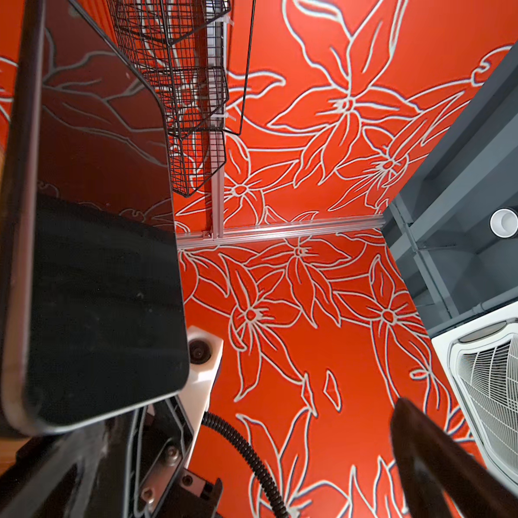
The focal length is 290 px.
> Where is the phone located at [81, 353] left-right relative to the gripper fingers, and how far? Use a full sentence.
The left/right gap between the gripper fingers and the phone located at [81, 353] measures 0.044 m to the left.
